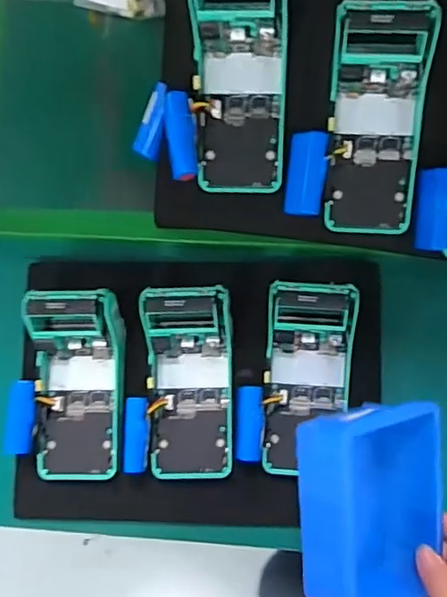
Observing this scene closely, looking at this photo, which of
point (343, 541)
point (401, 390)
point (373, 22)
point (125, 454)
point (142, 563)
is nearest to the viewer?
point (343, 541)

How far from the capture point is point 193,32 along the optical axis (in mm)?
467

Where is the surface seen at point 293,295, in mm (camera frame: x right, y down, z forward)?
(60, -2, 465)

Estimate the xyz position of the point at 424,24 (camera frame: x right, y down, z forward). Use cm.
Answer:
(15.1, -20.3, 42.4)

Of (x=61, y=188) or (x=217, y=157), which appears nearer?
(x=217, y=157)

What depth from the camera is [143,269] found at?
54.4 centimetres

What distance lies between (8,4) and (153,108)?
0.684ft

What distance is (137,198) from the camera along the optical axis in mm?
581

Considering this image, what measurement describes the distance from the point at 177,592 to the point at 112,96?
144.1 centimetres

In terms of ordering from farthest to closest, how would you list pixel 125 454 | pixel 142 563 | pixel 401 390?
pixel 142 563
pixel 401 390
pixel 125 454

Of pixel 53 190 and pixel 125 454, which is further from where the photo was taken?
pixel 53 190

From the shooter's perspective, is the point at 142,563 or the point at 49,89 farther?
the point at 142,563

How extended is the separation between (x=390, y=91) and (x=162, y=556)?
59.09 inches

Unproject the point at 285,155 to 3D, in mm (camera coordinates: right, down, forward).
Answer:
(54, -122, 486)

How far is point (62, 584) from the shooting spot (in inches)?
58.45

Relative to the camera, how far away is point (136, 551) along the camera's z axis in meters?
1.588

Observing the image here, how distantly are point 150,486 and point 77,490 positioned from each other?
0.069 meters

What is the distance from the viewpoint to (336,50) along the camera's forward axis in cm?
44.5

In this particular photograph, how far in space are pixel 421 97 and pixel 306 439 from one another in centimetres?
29.8

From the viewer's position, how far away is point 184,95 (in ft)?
1.592

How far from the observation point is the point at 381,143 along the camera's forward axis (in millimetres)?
478

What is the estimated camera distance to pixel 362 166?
48.1cm

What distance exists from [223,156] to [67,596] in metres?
1.438
